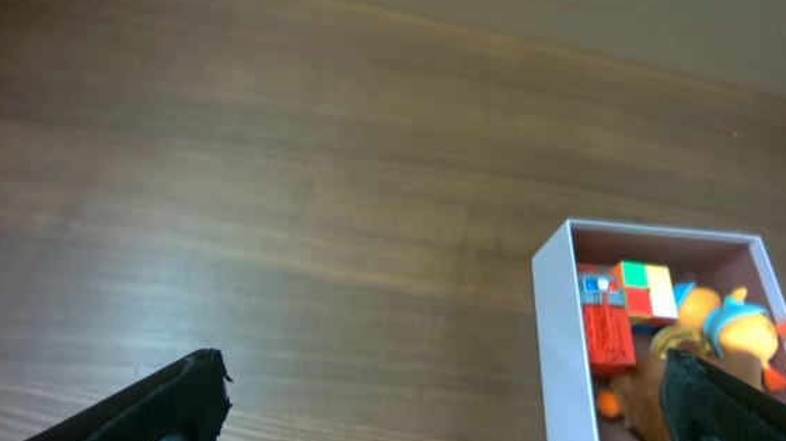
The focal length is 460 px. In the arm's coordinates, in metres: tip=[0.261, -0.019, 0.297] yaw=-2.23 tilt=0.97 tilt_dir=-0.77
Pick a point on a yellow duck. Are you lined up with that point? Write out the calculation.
Yellow duck: at (733, 321)
Where the gripper would land if lowered straight down: (380, 438)
Error right in the picture ≈ 0.286 m
Error up in the picture ≈ 0.088 m
Picture right, in the arm's axes = (cos(yaw), sin(yaw)) = (cos(-2.23), sin(-2.23)) = (-0.612, -0.790)
Picture up, in the arm's axes = (-sin(yaw), cos(yaw)) = (0.790, -0.612)
Move = error right × picture right + error up × picture up = 0.286 × (-0.612, -0.790) + 0.088 × (0.790, -0.612) = (-0.106, -0.280) m
New position = tip + move = (0.261, -0.019) + (-0.106, -0.280) = (0.155, -0.299) m
Length of the move = √((-0.106)² + (-0.280)²) = 0.299 m
Lined up (within 0.02 m)? 0.299 ≥ 0.02, so no
